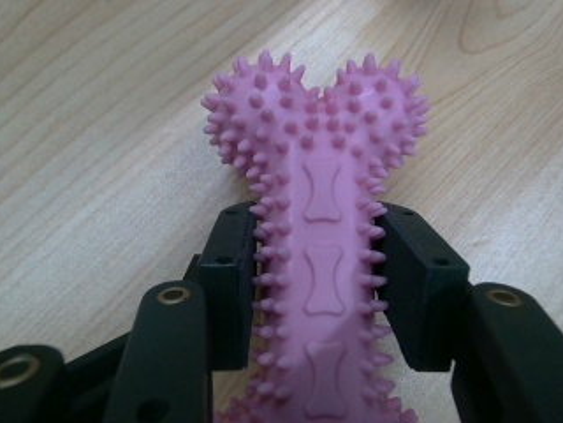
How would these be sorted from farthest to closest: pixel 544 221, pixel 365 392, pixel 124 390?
pixel 544 221
pixel 365 392
pixel 124 390

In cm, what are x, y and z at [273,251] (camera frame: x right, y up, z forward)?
(-0.2, -0.8, 8.0)

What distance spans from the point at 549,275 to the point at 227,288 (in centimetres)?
10.8

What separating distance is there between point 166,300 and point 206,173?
6.5 centimetres

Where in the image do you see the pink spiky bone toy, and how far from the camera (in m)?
[315,230], 0.080 m

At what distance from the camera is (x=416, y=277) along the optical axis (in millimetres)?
74

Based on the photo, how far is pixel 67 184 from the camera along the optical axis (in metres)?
0.126

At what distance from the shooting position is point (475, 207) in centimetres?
12.6

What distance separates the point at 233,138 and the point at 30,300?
0.084m

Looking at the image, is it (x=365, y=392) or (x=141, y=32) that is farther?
(x=141, y=32)

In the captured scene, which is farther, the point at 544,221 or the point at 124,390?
the point at 544,221

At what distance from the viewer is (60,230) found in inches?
4.80

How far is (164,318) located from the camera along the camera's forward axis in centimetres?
6.3

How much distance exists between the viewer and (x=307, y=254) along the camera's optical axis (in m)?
0.078

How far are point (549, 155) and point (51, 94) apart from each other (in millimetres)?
175

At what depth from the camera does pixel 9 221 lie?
12.2 cm

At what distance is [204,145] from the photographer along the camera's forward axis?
130mm

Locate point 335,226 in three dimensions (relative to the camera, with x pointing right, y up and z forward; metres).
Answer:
(0.011, -0.003, 0.081)
